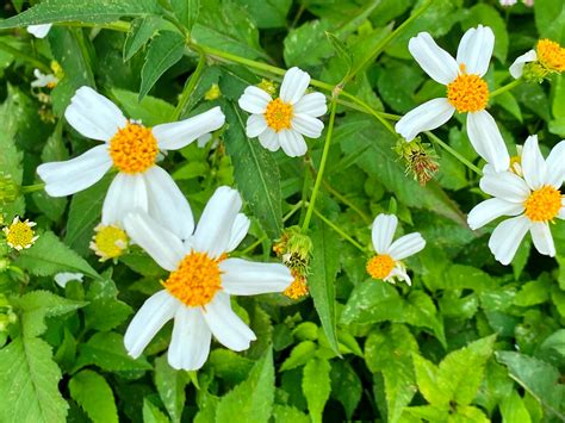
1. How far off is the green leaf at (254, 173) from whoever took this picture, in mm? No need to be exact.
199
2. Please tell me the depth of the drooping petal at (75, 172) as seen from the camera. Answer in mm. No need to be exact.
184
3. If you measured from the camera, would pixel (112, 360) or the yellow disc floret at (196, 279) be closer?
yellow disc floret at (196, 279)
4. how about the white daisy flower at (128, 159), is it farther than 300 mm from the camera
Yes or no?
no
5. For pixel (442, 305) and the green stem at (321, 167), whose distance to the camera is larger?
pixel (442, 305)
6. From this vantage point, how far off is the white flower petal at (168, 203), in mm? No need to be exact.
186
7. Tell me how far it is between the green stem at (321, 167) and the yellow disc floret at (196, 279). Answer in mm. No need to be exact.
40
